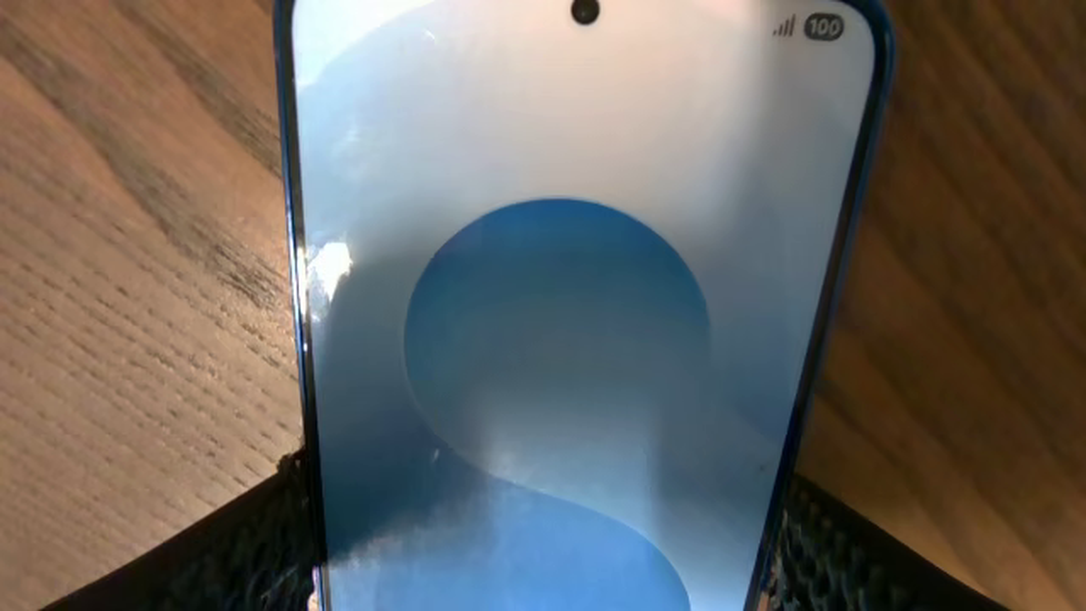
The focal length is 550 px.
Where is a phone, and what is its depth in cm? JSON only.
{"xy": [574, 163], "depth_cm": 6.9}
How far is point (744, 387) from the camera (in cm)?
7.8
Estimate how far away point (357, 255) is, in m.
0.074
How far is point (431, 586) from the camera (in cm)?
8.7
